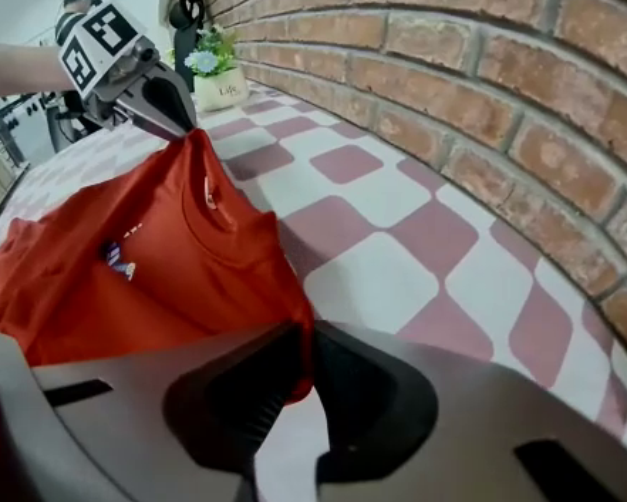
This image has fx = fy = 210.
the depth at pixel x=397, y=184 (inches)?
9.0

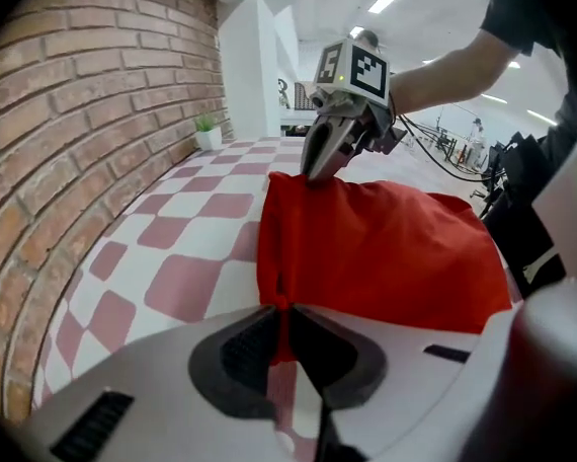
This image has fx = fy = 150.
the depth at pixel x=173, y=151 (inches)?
14.3

